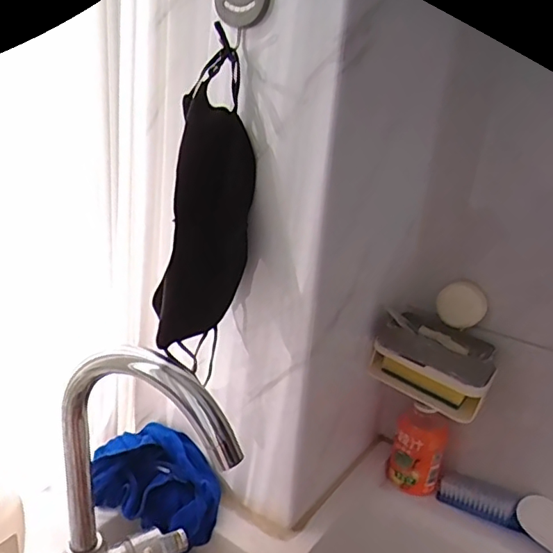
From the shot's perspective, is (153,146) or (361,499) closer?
(153,146)

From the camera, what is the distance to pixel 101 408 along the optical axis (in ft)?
2.200

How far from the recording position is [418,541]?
687 millimetres

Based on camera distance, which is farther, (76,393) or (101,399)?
(101,399)

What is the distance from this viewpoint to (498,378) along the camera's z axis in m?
0.656

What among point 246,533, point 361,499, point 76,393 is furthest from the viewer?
point 361,499

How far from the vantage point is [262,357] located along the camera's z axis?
1.831 feet

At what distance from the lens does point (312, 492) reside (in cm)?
61.5

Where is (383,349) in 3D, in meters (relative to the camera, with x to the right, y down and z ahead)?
(0.127, 0.086, 0.633)

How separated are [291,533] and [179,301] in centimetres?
29.6

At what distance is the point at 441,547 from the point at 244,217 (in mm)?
490

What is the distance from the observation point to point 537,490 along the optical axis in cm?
64.7

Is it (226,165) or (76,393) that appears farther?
(226,165)

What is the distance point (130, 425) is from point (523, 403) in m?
0.500

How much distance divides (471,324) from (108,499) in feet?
1.537

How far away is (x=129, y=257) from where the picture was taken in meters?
0.624

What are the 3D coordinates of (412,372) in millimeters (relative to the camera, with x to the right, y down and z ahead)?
(157, 111, 616)

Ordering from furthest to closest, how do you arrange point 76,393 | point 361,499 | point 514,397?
point 361,499 → point 514,397 → point 76,393

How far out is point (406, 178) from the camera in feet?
2.076

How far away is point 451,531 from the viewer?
0.665 m

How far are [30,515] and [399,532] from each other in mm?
461

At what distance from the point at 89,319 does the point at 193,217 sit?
228mm

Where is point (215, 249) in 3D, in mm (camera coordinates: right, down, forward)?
(-58, -25, 502)
